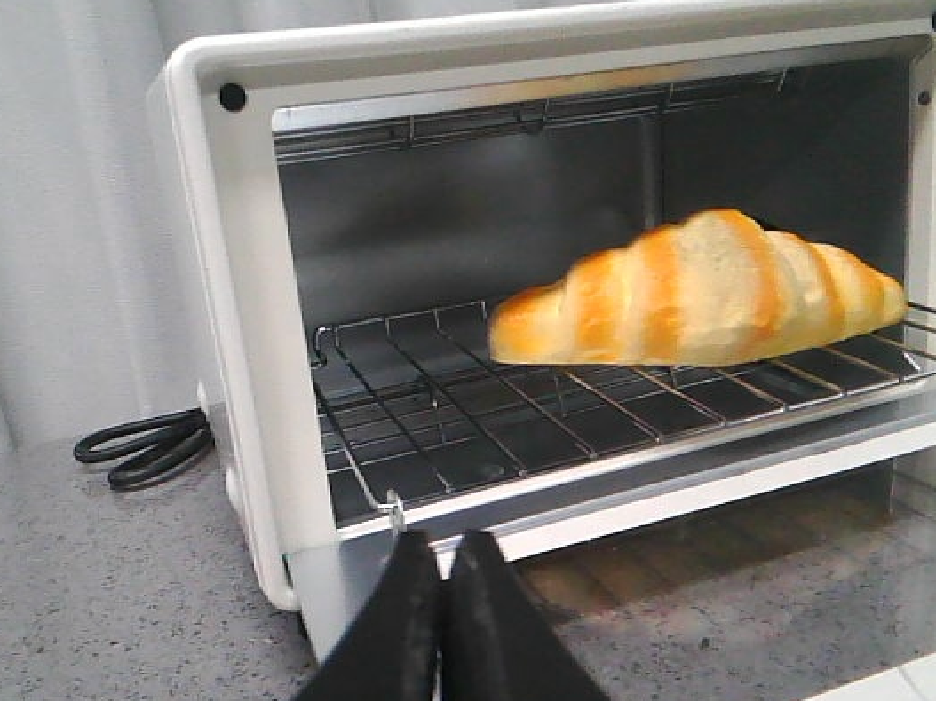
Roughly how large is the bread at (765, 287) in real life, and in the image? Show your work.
Actual span ~ 13.4 cm
Edge pixels: (542, 287), (899, 287)
Span in pixels = 899 - 542 = 357 px
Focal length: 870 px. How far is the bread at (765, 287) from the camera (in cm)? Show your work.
Distance from the camera = focal length * actual span / span in pixels = 870 * 13.4 / 357 = 32.7 cm
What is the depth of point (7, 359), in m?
0.557
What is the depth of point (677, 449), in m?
0.339
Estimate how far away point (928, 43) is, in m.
0.339
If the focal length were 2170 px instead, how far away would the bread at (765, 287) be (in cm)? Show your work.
Distance from the camera = focal length * actual span / span in pixels = 2170 * 13.4 / 357 = 81.5 cm
